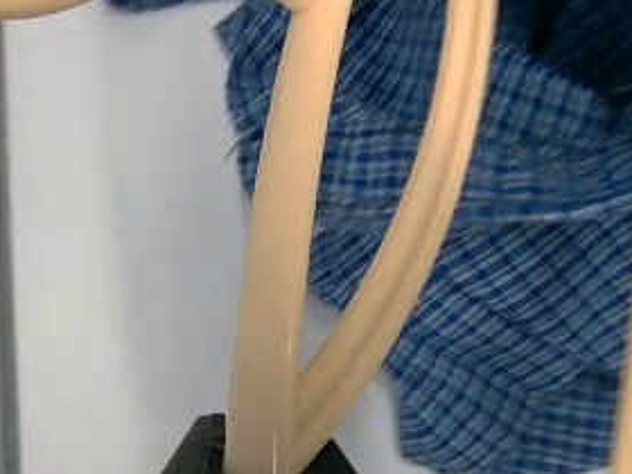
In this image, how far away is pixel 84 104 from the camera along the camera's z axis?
1.365ft

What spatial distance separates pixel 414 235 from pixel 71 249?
284 millimetres

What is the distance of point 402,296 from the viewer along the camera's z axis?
12.7 centimetres

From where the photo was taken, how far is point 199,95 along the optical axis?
41.3cm

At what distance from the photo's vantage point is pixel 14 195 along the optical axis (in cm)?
40.0

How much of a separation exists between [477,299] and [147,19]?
0.23 meters

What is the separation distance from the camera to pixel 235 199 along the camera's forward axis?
39.0 centimetres

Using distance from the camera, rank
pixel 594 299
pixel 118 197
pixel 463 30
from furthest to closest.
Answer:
pixel 118 197 → pixel 594 299 → pixel 463 30

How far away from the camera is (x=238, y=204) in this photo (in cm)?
38.9

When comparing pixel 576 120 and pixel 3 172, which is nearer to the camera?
pixel 576 120

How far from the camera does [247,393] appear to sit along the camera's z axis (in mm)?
111

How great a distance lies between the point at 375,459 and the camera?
341 millimetres

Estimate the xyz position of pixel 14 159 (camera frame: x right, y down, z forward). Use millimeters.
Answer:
(-140, -36, 408)

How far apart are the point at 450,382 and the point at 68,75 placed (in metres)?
0.24

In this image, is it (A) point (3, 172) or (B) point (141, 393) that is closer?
(B) point (141, 393)

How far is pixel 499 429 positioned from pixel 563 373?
0.03 m

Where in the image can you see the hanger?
[267,326]

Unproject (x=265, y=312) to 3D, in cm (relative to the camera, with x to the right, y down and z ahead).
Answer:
(-0.7, 1.0, 11.2)
